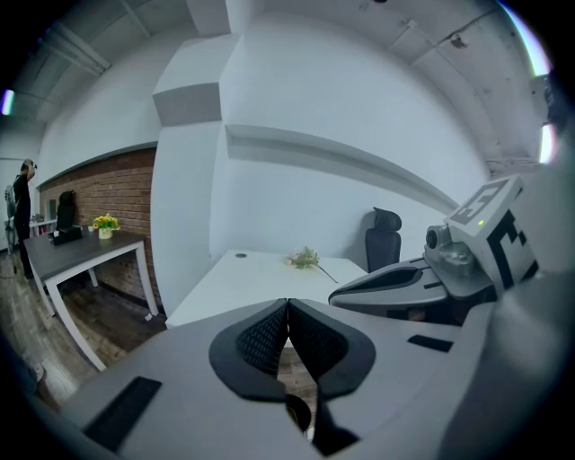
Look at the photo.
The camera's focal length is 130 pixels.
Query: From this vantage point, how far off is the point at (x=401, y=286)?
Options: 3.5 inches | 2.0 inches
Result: 3.5 inches
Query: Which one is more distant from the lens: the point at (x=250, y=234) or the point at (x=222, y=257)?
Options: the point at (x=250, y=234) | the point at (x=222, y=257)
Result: the point at (x=250, y=234)
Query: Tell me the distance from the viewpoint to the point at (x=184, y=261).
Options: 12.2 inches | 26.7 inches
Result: 26.7 inches
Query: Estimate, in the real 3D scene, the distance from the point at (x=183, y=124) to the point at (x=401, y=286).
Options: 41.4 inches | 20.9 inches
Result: 41.4 inches
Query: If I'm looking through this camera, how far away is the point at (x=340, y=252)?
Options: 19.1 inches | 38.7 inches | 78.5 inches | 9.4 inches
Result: 38.7 inches
